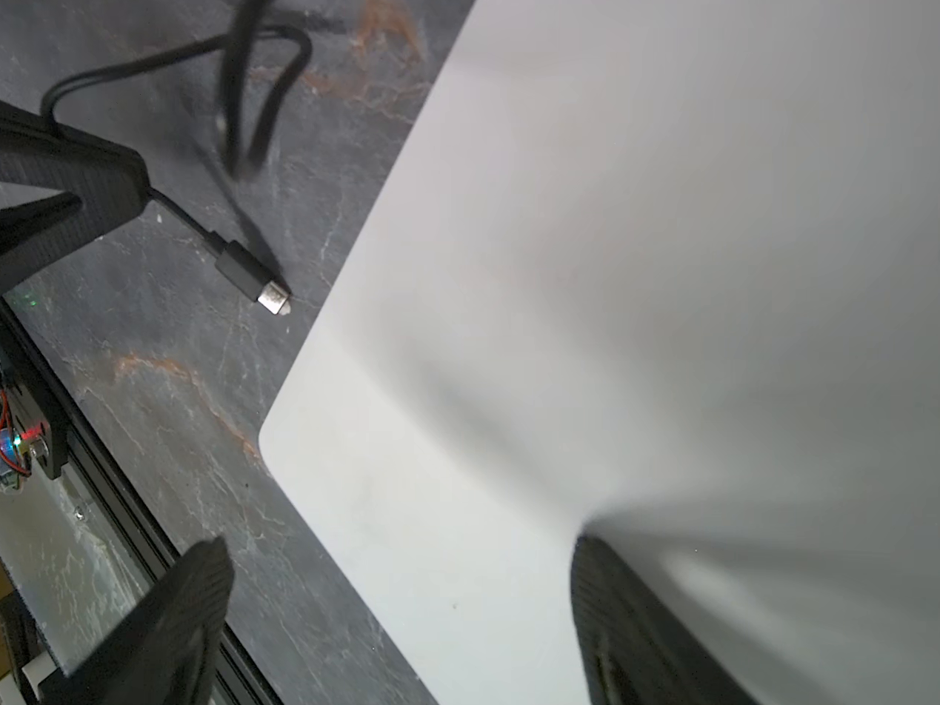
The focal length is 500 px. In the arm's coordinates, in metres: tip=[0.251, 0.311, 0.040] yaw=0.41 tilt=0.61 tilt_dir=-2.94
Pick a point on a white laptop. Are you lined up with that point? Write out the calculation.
White laptop: at (782, 146)
Spot straight below the gripper: (460, 494)
Error right in the image ≈ 0.044 m
Error up in the image ≈ 0.074 m
Image right, in the arm's axes = (cos(yaw), sin(yaw)) = (cos(0.41), sin(0.41)) = (0.917, 0.399)
Image up, in the arm's axes = (-sin(yaw), cos(yaw)) = (-0.399, 0.917)
Move = error right × image right + error up × image up = 0.044 × (0.917, 0.399) + 0.074 × (-0.399, 0.917) = (0.011, 0.085) m
Goal = tip + move = (0.251, 0.311) + (0.011, 0.085) = (0.262, 0.396) m
Length of the move = √(0.011² + 0.085²) = 0.086 m
Lined up (within 0.02 m)? 0.086 ≥ 0.02, so no
